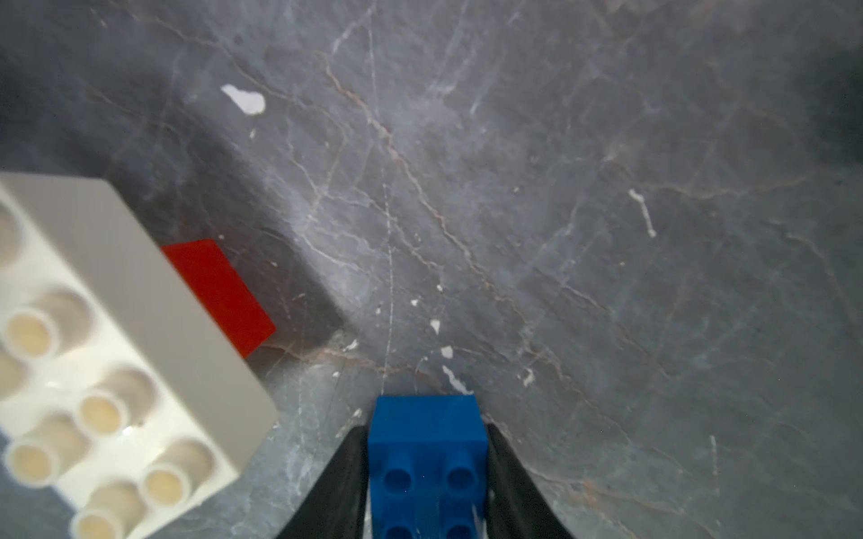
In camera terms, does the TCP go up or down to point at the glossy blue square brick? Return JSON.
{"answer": "up"}
